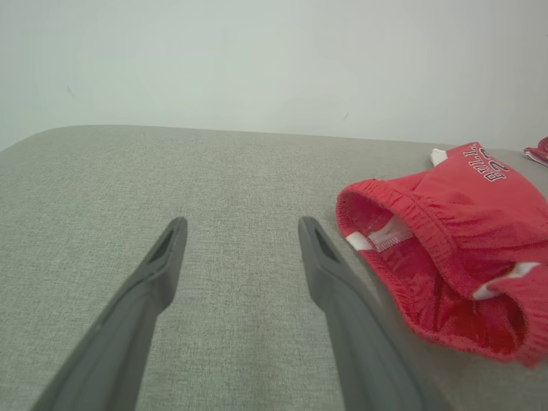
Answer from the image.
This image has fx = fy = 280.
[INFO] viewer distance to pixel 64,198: 25.8 cm.
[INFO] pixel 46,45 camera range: 48.0 cm.
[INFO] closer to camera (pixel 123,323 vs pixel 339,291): Pixel 123,323.
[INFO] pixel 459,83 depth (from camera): 65.1 cm.
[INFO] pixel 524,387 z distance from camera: 18.4 cm.
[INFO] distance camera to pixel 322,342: 18.6 cm.
